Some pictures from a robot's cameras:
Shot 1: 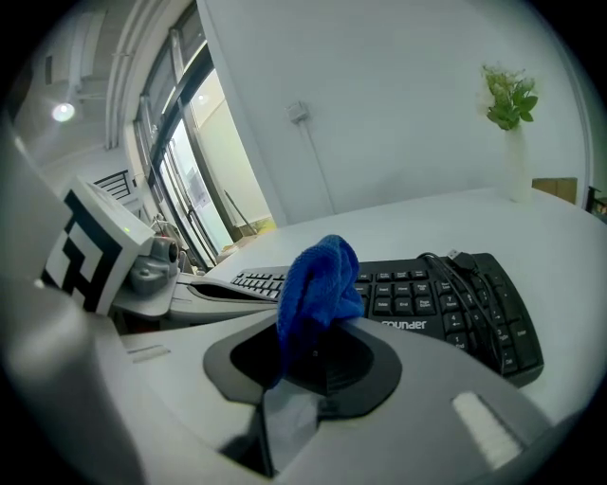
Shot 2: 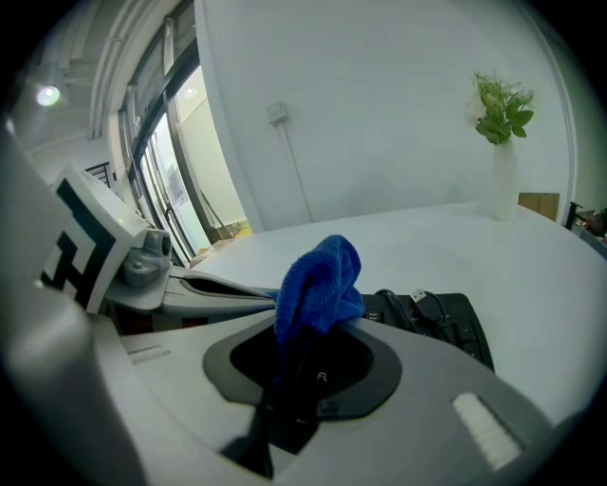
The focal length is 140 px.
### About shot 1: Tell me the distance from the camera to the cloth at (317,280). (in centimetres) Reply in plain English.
That's 7.5 centimetres.

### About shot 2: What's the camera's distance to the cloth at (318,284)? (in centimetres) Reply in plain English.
The depth is 7.6 centimetres.

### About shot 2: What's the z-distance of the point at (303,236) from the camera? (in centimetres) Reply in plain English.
Roughly 44.3 centimetres.

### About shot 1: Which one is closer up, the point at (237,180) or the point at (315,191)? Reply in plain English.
It's the point at (315,191).

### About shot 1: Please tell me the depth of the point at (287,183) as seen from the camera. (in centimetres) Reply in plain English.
Around 73.2 centimetres.

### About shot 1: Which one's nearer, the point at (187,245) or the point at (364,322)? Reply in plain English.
The point at (364,322) sits closer.

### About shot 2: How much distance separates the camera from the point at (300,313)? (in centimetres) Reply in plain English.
Roughly 7.4 centimetres from the viewpoint.

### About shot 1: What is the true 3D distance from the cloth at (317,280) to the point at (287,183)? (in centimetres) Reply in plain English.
Roughly 73.9 centimetres.

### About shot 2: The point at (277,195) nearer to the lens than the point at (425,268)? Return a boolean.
false

